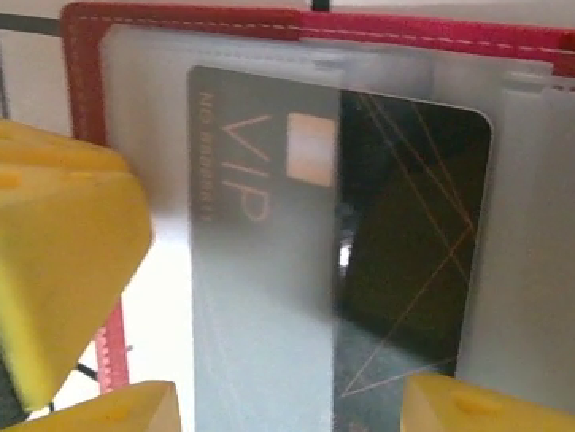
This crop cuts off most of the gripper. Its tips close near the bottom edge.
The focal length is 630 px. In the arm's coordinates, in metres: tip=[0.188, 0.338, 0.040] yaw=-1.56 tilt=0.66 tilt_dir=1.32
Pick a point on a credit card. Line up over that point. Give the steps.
Credit card: at (293, 270)
Going straight down, the gripper lands at: (357, 350)
Offset right in the image ~ -0.013 m
Offset up in the image ~ 0.012 m
Image right, in the arm's axes = (cos(yaw), sin(yaw)) = (cos(-1.56), sin(-1.56)) = (0.011, -1.000)
Image up, in the arm's axes = (-sin(yaw), cos(yaw)) = (1.000, 0.011)
Move = offset right * image right + offset up * image up = -0.013 * (0.011, -1.000) + 0.012 * (1.000, 0.011) = (0.012, 0.013) m
Goal = tip + move = (0.188, 0.338) + (0.012, 0.013) = (0.200, 0.351) m
Length of the move = sqrt(0.012**2 + 0.013**2) = 0.018 m
Lined up before moving (within 0.02 m)? 0.018 < 0.02, so yes
